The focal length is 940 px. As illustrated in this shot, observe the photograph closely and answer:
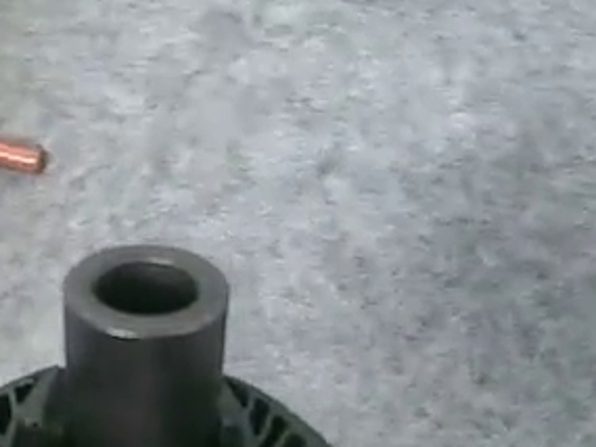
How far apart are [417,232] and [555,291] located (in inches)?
1.73

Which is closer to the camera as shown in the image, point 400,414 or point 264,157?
point 400,414

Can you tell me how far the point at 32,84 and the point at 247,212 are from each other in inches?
3.60

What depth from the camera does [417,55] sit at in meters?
0.32

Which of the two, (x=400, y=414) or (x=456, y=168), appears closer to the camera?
(x=400, y=414)

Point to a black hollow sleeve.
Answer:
(145, 370)

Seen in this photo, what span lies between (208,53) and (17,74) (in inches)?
2.68

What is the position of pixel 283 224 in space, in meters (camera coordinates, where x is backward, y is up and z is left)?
(-0.304, 0.000, 0.005)

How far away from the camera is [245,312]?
29.3 centimetres

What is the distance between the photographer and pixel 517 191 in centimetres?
30.6

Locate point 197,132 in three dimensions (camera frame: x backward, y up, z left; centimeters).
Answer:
(-31.6, 3.1, 3.4)

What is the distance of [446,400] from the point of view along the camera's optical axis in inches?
11.14

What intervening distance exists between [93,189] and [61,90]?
0.131ft

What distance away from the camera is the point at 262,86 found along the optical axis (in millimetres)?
322

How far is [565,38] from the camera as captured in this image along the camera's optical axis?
324mm

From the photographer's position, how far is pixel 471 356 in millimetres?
288

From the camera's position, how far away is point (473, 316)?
29.2 cm
